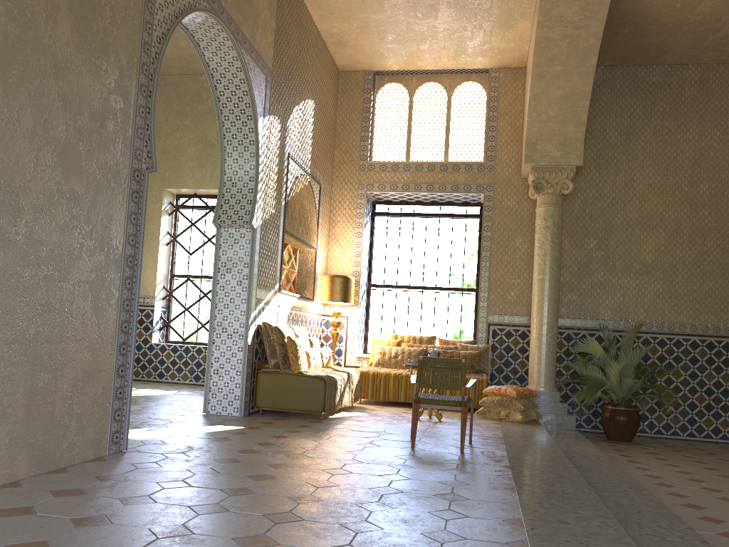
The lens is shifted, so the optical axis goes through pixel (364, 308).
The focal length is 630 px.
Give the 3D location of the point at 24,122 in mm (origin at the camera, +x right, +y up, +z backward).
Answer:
(-2805, 1533, -5201)

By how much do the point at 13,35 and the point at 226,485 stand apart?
412 centimetres

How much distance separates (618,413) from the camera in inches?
490

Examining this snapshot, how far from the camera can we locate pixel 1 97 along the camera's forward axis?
4.94 meters

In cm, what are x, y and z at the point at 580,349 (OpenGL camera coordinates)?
(452, -85, -1318)

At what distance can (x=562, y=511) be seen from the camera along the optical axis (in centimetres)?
546

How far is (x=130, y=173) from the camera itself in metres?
6.76

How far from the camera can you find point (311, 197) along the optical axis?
44.8 feet

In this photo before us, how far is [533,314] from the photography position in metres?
13.6

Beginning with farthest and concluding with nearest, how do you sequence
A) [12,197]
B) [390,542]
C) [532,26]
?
[532,26] > [12,197] > [390,542]

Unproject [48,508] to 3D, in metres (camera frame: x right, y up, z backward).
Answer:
(-2.30, -1.46, -4.60)

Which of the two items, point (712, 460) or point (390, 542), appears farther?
point (712, 460)

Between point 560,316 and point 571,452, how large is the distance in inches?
197

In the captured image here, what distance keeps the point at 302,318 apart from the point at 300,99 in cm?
447

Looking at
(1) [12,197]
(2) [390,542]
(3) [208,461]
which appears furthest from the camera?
(3) [208,461]

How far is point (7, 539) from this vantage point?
3906mm

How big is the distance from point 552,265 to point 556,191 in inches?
63.0

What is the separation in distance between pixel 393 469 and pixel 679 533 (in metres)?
2.78

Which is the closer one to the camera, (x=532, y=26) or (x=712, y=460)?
(x=712, y=460)

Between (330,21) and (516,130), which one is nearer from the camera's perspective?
(330,21)

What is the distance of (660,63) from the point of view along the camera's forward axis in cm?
1418

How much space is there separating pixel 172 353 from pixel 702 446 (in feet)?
40.3

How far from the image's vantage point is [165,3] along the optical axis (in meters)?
7.30
